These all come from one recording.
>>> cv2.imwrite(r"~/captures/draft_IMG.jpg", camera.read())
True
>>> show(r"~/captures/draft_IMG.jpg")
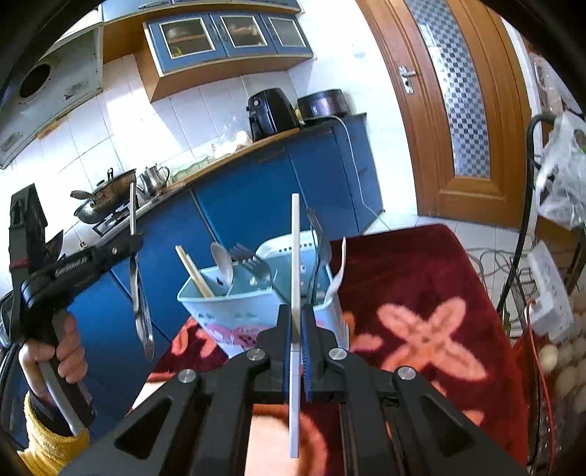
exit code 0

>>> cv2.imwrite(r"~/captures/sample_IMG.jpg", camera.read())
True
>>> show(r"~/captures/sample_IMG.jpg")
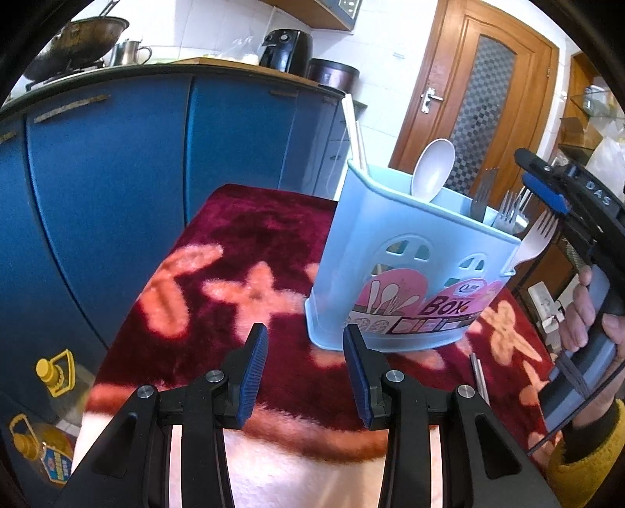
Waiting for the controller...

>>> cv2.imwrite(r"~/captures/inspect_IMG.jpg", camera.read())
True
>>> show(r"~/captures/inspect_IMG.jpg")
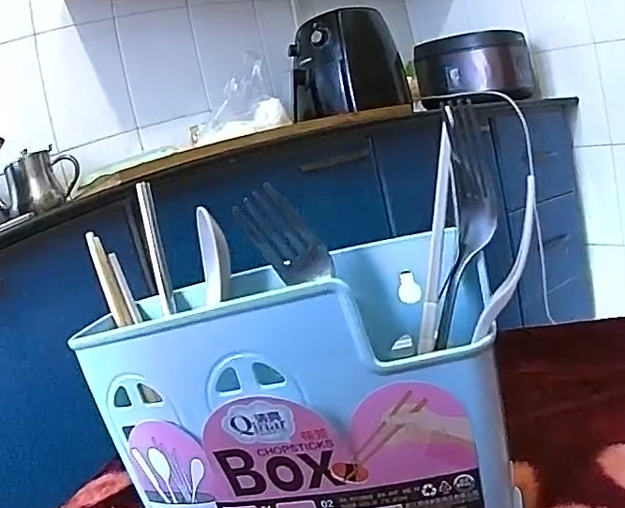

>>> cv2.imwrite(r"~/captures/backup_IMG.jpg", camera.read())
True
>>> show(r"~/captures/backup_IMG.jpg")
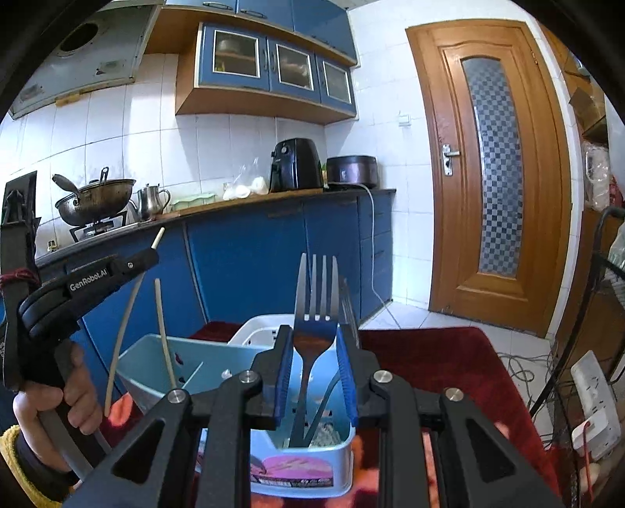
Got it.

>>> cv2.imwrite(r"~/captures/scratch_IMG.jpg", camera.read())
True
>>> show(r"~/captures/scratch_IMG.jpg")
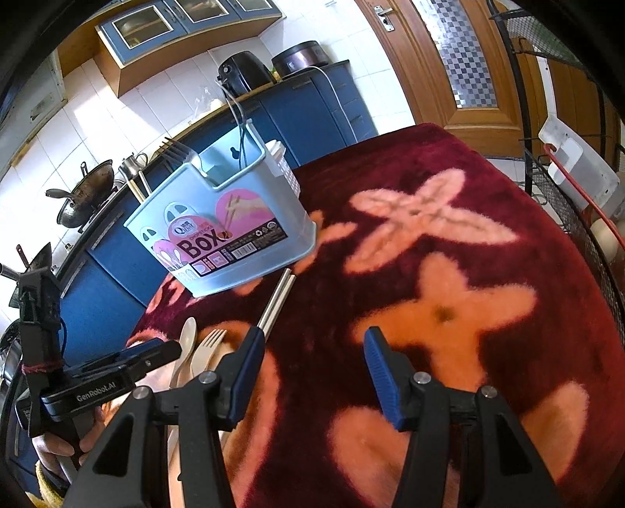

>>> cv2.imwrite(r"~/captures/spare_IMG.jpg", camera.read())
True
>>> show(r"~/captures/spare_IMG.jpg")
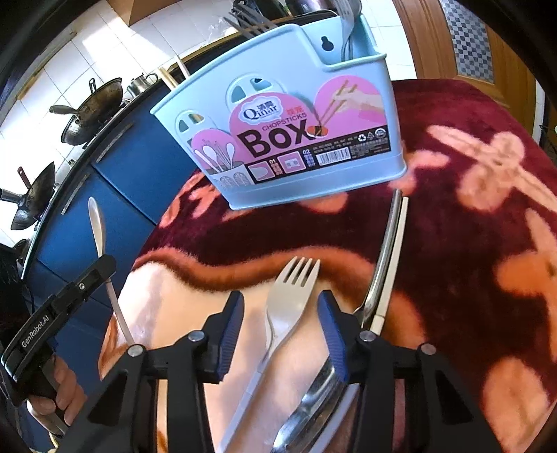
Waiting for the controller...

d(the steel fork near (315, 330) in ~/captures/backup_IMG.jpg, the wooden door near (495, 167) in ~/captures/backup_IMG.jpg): 137 cm
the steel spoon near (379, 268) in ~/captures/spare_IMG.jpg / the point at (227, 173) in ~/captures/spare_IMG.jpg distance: 15 cm
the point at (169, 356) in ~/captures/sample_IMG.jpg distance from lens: 15 cm
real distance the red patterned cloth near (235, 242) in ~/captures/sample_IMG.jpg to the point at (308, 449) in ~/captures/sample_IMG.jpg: 23 cm
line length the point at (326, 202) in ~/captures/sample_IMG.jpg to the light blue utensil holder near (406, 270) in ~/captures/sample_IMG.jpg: 31 cm
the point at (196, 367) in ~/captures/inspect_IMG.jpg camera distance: 23 cm
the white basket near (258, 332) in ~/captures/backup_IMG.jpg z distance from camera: 31 cm
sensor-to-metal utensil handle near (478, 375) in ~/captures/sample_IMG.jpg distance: 18 cm
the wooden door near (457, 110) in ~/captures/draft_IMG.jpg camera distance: 81 cm
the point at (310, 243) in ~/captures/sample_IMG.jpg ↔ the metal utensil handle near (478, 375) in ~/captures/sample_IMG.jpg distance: 26 cm
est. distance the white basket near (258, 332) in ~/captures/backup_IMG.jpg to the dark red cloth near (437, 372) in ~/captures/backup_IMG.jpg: 26 cm
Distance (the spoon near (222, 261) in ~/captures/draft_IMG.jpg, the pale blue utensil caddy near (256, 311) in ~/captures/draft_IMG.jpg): 8 cm
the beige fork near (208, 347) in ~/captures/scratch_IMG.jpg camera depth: 19 cm
